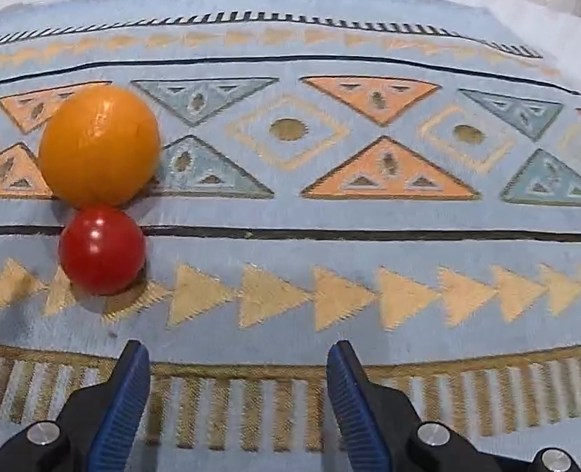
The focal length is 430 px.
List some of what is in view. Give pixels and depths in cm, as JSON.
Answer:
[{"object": "orange", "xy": [100, 145], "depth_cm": 15.8}, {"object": "small red tomato", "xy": [102, 249], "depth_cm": 14.2}]

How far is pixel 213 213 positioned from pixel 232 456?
0.10 metres

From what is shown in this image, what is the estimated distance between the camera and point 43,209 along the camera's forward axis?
182 mm

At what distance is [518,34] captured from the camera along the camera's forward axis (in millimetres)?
361

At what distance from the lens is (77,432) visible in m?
0.07

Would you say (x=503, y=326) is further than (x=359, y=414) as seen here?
Yes

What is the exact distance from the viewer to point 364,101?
0.771 feet

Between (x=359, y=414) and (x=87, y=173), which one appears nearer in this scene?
(x=359, y=414)

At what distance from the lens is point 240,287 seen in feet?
0.54

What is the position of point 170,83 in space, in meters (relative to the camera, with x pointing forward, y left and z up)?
(0.239, 0.069, 0.091)

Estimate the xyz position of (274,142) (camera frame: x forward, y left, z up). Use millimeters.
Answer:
(214, 7, 47)

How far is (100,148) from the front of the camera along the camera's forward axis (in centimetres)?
15.8

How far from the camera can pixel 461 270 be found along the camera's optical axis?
0.575 ft

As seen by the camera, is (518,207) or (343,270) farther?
(518,207)

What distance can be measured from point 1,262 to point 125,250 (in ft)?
0.24

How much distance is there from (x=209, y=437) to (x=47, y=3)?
45.4 centimetres

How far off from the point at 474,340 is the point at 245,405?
0.09 meters

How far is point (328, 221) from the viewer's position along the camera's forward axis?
0.19m
